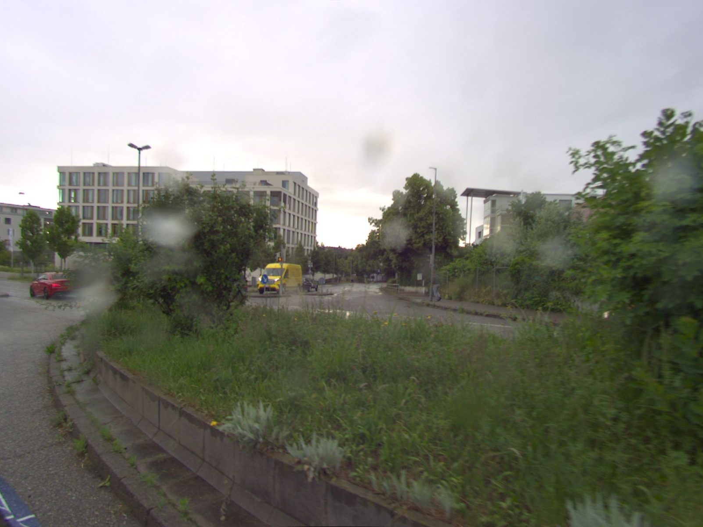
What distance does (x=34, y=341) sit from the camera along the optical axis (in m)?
9.30

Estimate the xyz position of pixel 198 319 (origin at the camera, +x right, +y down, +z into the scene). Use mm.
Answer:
(-1996, 708, 5671)

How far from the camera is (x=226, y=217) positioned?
562cm

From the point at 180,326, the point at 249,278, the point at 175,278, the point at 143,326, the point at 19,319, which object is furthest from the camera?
the point at 19,319

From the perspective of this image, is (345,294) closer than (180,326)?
Yes

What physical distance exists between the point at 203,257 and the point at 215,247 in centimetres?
19

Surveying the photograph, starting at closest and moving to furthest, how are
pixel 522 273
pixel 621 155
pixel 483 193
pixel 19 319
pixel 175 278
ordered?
pixel 621 155
pixel 175 278
pixel 19 319
pixel 522 273
pixel 483 193

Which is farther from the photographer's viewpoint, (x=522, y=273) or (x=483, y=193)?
(x=483, y=193)

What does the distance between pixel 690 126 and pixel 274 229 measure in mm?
4390

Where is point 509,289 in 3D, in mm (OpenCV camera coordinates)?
(7035, 1141, 19855)

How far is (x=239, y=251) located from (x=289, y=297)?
1447 millimetres

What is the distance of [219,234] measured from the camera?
5803mm

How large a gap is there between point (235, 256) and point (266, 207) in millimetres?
794

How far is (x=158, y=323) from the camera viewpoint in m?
6.88

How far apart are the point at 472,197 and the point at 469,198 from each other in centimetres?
50

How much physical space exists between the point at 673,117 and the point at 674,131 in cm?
11

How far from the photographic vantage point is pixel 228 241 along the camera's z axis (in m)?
5.95

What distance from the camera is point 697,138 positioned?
9.29 feet

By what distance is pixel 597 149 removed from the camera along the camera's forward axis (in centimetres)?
324

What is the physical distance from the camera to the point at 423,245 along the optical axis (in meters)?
40.1

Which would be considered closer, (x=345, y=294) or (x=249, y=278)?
(x=345, y=294)

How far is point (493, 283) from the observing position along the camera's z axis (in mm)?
22343

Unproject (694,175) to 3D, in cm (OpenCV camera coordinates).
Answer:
(220, -55, 288)
